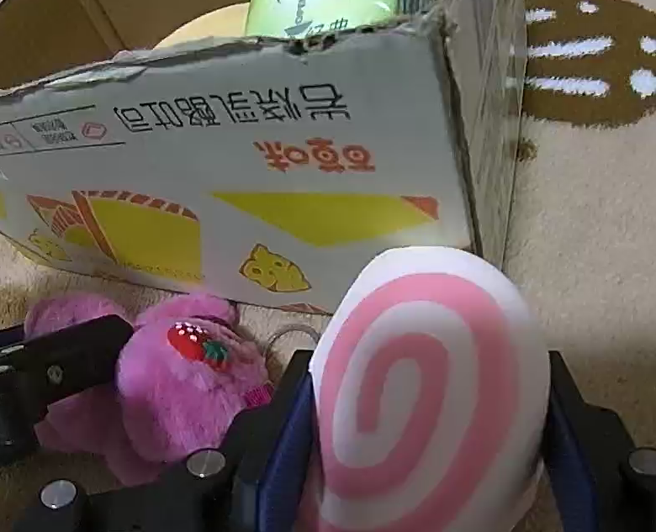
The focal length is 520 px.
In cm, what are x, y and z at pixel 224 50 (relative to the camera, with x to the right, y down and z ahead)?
(-1.9, -3.6, 8.3)

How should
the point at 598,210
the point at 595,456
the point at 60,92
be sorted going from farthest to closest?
the point at 598,210
the point at 60,92
the point at 595,456

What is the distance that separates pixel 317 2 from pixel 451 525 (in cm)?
12.7

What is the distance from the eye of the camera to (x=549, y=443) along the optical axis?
0.092 m

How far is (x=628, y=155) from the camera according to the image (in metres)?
0.172

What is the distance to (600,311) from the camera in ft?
0.477

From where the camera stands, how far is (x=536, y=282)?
159 millimetres

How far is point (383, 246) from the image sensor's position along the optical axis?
0.127 m

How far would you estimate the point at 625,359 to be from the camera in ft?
0.441

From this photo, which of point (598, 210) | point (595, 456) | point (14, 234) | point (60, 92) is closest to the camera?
point (595, 456)

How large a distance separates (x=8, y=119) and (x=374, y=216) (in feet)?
0.354

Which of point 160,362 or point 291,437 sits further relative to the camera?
point 160,362

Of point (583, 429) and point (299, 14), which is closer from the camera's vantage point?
point (583, 429)

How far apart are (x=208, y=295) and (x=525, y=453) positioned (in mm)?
135

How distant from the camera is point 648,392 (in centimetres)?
12.6

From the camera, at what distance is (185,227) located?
5.89 inches

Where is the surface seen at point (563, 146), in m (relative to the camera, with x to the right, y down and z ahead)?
(0.092, -0.047, 0.186)

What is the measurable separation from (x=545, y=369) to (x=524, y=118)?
0.452 ft

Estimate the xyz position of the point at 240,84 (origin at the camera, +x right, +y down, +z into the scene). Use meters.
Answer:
(-0.017, -0.032, 0.090)

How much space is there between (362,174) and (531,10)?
204 millimetres

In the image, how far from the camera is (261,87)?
3.52 inches

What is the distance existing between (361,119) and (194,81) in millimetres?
33

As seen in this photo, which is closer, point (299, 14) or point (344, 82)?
point (344, 82)
